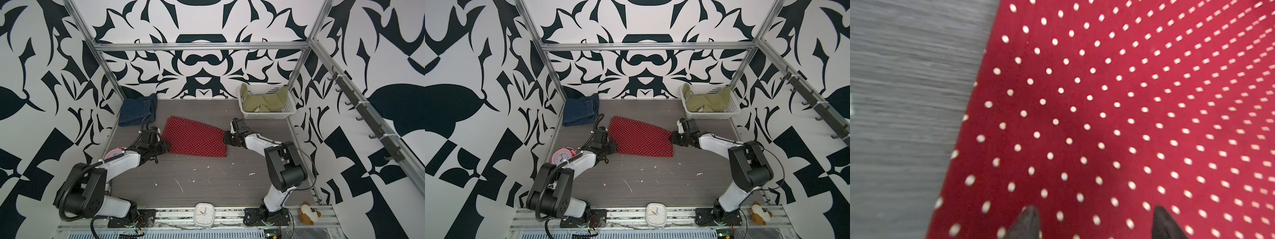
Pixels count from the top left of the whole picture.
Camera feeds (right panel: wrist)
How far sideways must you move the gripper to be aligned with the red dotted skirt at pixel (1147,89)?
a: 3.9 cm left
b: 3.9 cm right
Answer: b: 3.9 cm right
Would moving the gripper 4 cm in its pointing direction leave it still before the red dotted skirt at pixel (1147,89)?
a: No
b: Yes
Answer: b: Yes
